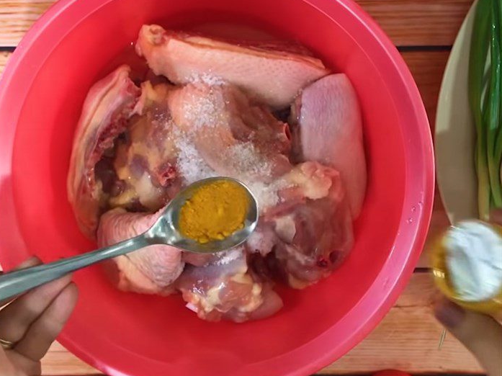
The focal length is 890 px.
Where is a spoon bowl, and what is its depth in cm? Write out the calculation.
Location: (188, 244)
Edges: (145, 233), (257, 214)
Apparent size = sqrt((257 - 145)^2 + (233 - 214)^2) = 114 px
Physical size ≈ 6.7 cm
Distance from the camera = focal length * physical size / apparent size = 890 * 6.7 / 114 = 52.3 cm
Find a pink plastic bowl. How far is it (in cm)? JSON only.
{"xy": [168, 323], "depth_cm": 56.0}
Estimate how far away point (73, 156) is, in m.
0.554
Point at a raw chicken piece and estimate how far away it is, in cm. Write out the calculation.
Location: (228, 65)
Edges: (136, 46), (325, 75)
Apparent size = sqrt((325 - 136)^2 + (75 - 46)^2) = 191 px
Physical size ≈ 11.8 cm
Distance from the camera = focal length * physical size / apparent size = 890 * 11.8 / 191 = 55.0 cm
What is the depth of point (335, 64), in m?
0.555
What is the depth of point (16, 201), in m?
0.516
